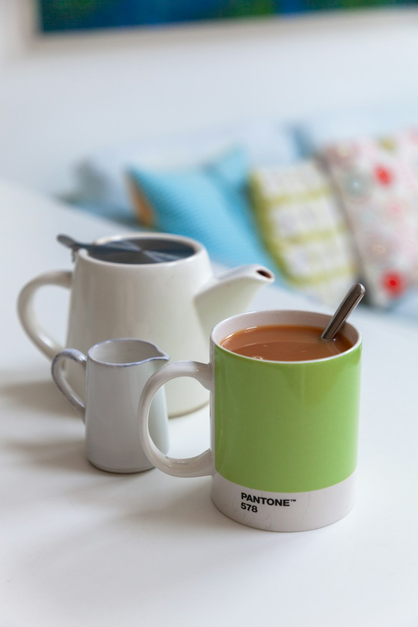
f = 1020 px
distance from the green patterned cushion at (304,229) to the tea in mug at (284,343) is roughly 1.180 m
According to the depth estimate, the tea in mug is 0.652 m from the camera.
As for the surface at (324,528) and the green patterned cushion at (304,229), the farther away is the green patterned cushion at (304,229).
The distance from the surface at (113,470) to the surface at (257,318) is 0.140 m.
